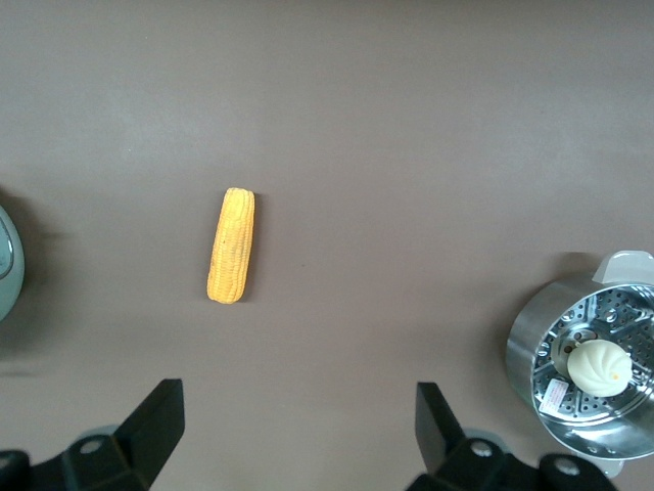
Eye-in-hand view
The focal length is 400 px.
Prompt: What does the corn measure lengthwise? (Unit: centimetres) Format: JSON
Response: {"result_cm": 15.0}

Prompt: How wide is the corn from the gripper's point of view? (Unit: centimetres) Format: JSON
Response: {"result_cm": 4.9}

